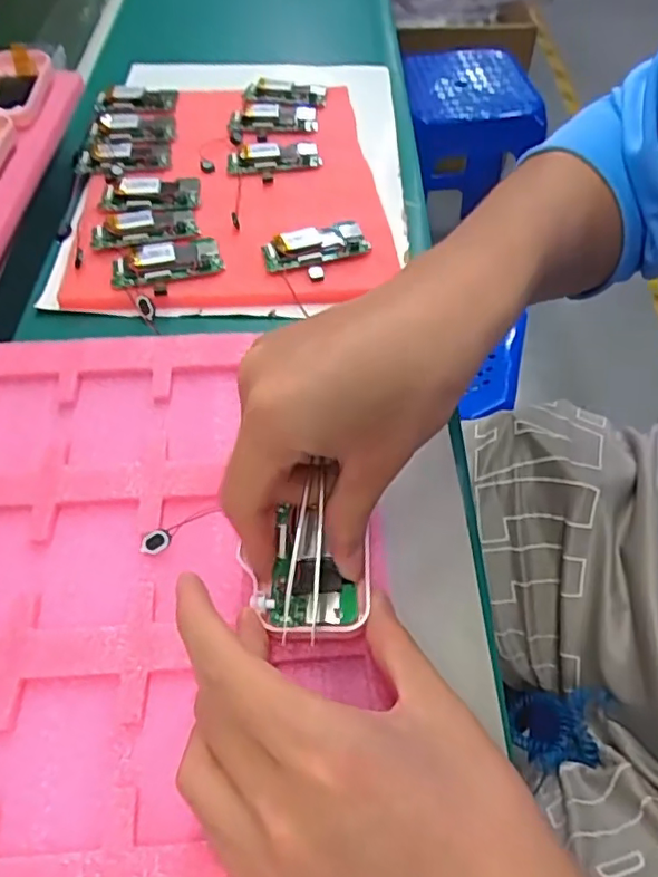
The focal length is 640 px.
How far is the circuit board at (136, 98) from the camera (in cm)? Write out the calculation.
Endpoints: (97, 98), (177, 98)
Physical span ~ 6.9 cm
Span in the image = 177 - 97 = 80 px
Distance from the camera = focal length * physical span / span in the image = 640 * 6.9 / 80 = 55.2 cm
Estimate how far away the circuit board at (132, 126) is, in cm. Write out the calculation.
Endpoints: (92, 124), (176, 131)
Physical span ~ 6.9 cm
Span in the image = sqrt((176 - 92)**2 + (131 - 124)**2) = 84 px
Distance from the camera = focal length * physical span / span in the image = 640 * 6.9 / 84 = 52.6 cm
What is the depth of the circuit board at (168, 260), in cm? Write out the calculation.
Endpoints: (112, 269), (220, 254)
Physical span ~ 7.3 cm
Span in the image = sqrt((220 - 112)**2 + (269 - 254)**2) = 109 px
Distance from the camera = focal length * physical span / span in the image = 640 * 7.3 / 109 = 42.9 cm
